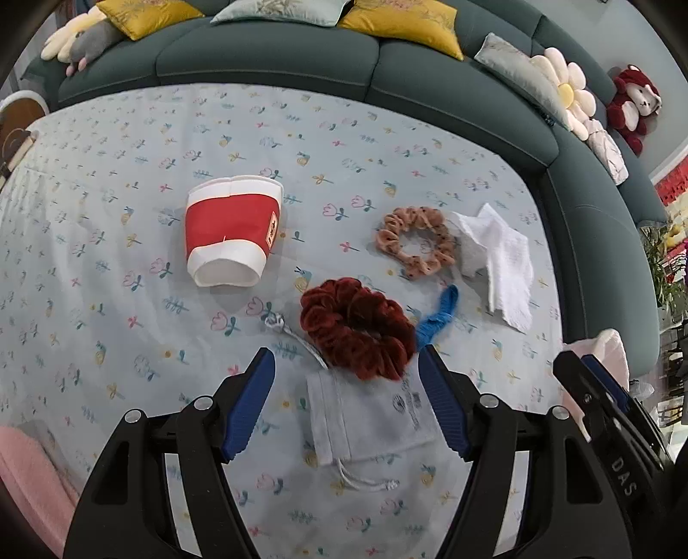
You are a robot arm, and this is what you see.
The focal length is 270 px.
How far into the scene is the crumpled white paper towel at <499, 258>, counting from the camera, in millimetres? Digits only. 227
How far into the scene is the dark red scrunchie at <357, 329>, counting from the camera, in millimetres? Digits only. 194
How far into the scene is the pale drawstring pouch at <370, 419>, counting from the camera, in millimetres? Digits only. 178
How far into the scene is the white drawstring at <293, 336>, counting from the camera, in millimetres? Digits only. 193
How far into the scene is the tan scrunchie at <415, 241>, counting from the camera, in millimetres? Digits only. 248
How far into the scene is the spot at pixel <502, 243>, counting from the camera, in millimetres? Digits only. 231
